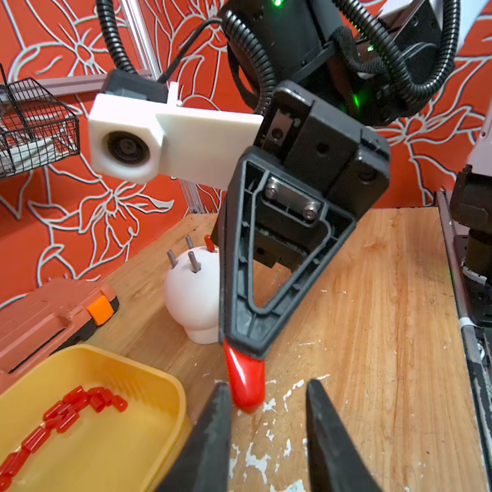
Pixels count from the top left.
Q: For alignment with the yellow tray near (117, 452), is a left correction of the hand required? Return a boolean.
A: true
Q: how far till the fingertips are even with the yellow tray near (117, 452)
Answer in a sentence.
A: The approach depth from the fingertips to the yellow tray near (117, 452) is about 10.9 cm.
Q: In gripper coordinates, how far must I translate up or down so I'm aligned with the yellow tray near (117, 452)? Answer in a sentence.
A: The up/down move of the end effector in its own frame that lines it up with the yellow tray near (117, 452) is 24.6 cm down.
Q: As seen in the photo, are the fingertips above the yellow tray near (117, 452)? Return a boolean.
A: True.
